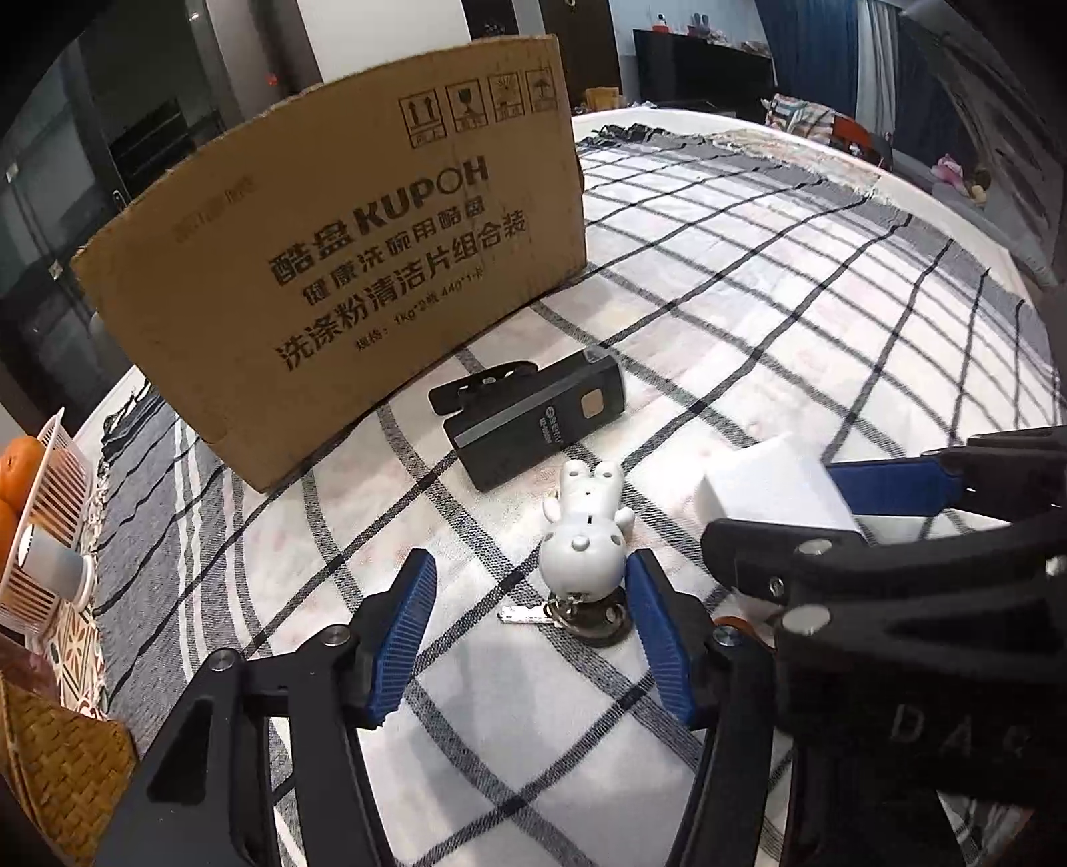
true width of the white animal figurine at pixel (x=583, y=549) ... 22 mm.
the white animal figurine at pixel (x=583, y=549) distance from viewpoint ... 109 mm.
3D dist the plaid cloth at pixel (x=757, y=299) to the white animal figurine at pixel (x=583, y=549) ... 191 mm.
